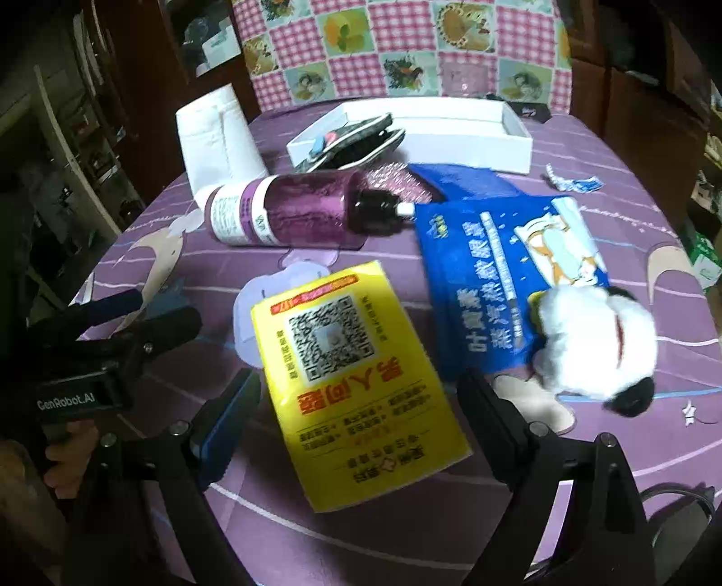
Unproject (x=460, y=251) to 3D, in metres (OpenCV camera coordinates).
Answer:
(0.055, -0.025, 0.141)

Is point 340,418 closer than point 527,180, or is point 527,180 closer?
point 340,418

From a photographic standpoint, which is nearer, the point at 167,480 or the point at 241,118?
the point at 167,480

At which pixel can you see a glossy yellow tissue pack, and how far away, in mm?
[357,383], 109 mm

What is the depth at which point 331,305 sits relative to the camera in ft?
0.417

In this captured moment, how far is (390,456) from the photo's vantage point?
92 mm

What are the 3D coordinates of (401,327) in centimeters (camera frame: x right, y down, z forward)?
(1.9, 1.3, 11.9)

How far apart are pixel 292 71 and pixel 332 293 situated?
69.2cm

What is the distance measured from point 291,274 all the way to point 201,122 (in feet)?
0.707

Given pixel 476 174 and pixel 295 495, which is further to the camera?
pixel 476 174

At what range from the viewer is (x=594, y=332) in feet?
0.278

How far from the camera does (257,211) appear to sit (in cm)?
18.3

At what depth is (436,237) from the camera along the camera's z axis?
14.6cm

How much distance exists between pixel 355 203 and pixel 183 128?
0.764ft

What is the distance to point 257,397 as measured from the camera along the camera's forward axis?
0.104 metres

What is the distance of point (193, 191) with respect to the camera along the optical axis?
28.2 centimetres

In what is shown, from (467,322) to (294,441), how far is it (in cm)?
9.8

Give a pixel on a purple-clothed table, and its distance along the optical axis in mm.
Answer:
(361, 532), 89 mm

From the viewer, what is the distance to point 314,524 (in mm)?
94
